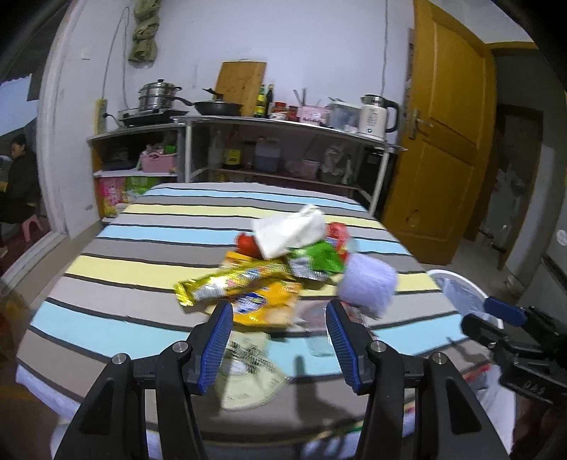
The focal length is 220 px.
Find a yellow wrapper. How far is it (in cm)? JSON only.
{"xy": [233, 281], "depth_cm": 20.3}
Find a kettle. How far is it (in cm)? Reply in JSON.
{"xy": [372, 122], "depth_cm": 85.3}
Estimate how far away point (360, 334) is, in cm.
8.7
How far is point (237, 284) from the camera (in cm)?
20.3
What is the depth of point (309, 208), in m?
0.254
